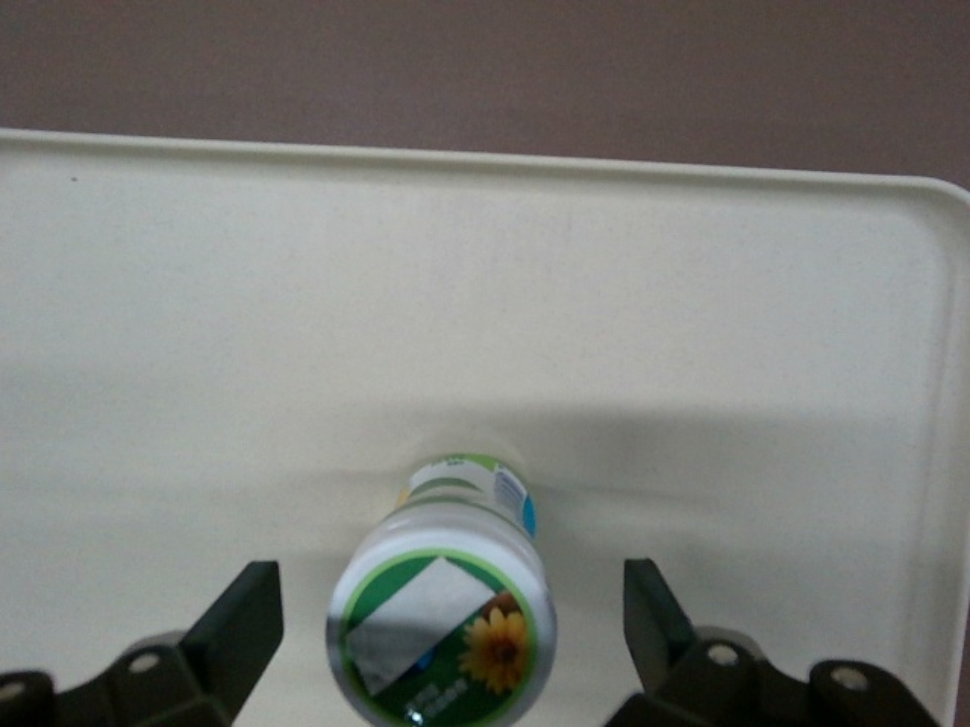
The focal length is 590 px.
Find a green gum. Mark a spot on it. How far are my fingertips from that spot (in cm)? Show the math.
Where the fingertips would meet: at (455, 565), depth ~ 15.5 cm
Green gum: at (444, 621), depth ~ 13.2 cm
Ahead = object depth - fingertip depth = 13.2 - 15.5 = -2.3 cm
Right of the fingertips ~ -0.1 cm
Down from the fingertips ~ 0.5 cm
Straight-line distance = sqrt(ahead**2 + right**2 + down**2) = sqrt((-2.3)**2 + (-0.1)**2 + 0.5**2) = 2.4 cm
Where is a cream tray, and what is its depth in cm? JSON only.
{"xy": [682, 303], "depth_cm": 21.0}
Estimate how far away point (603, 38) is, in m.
0.205
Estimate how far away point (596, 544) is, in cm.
21.8
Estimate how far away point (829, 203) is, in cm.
20.6
